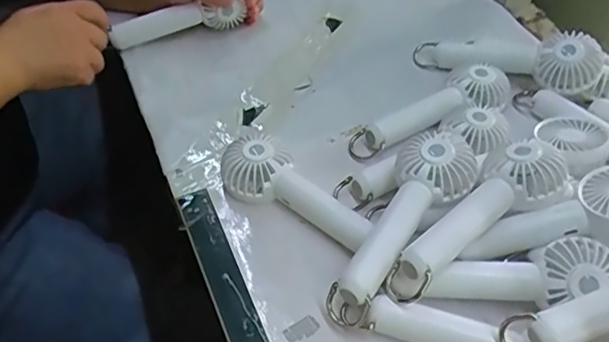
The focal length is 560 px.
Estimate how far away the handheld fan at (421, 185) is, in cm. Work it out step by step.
Edge pixels: (465, 142), (326, 310)
Real size ≈ 15.3 cm
Apparent size = √((465 - 326)² + (310 - 142)²) = 218 px
Distance = focal length · real size / apparent size = 560 · 15.3 / 218 = 39.3 cm
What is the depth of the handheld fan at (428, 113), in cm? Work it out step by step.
Edge pixels: (348, 144), (509, 83)
Real size ≈ 15.3 cm
Apparent size = √((509 - 348)² + (144 - 83)²) = 172 px
Distance = focal length · real size / apparent size = 560 · 15.3 / 172 = 49.8 cm
